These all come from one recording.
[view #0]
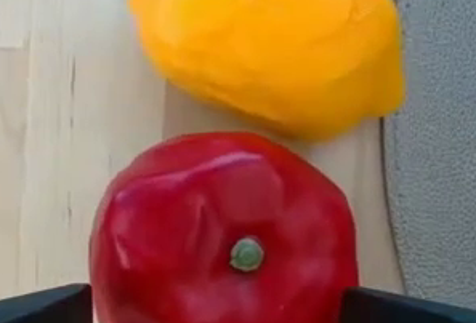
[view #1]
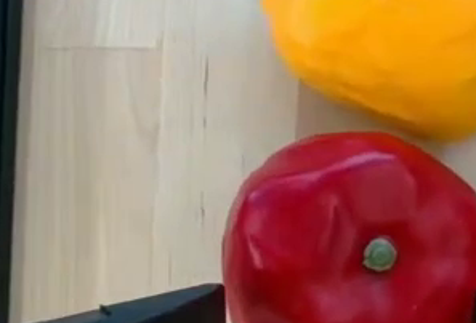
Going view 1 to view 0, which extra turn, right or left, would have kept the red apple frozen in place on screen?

Left

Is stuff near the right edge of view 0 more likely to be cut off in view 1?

Yes

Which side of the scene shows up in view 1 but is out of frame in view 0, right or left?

Left

